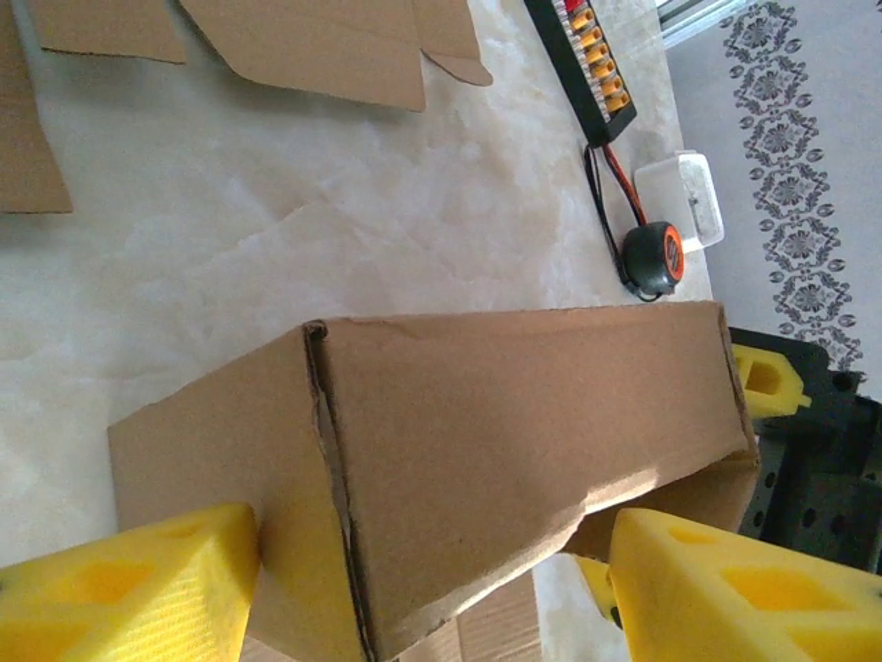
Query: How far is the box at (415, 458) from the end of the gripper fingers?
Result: 1.7 centimetres
